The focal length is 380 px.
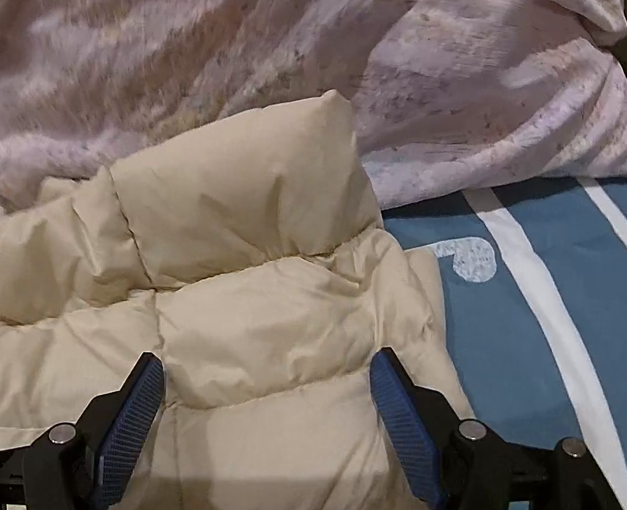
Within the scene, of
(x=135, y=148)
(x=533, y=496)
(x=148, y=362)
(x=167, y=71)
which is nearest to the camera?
(x=533, y=496)

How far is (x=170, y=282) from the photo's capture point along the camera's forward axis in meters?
0.144

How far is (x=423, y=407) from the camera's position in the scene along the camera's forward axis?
0.287 feet

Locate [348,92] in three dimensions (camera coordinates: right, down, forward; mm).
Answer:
(20, -83, 179)

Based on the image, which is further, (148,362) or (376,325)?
(376,325)

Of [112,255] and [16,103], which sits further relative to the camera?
[16,103]

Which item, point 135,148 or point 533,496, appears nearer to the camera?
point 533,496

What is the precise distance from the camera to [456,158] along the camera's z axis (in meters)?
0.204

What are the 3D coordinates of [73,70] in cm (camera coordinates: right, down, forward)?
(-12.1, -9.8, 14.9)

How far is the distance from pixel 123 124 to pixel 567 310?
0.271m

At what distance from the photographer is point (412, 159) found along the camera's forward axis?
0.674 ft

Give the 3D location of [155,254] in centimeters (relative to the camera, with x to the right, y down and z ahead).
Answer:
(-6.1, 0.0, 13.7)

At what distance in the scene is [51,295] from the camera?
0.435ft

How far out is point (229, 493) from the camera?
0.332 feet

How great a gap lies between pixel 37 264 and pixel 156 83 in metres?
0.104

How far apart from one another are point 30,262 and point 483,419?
21.1 centimetres

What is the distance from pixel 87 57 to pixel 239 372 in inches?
6.59

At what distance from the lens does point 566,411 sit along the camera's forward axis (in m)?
0.148

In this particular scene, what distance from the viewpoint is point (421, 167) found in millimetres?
207

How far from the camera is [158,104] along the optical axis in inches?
6.66

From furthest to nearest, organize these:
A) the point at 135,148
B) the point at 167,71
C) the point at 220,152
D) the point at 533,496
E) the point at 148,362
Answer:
the point at 135,148
the point at 167,71
the point at 220,152
the point at 148,362
the point at 533,496

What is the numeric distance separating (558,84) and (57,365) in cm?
30.9

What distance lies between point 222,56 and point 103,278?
4.51 inches
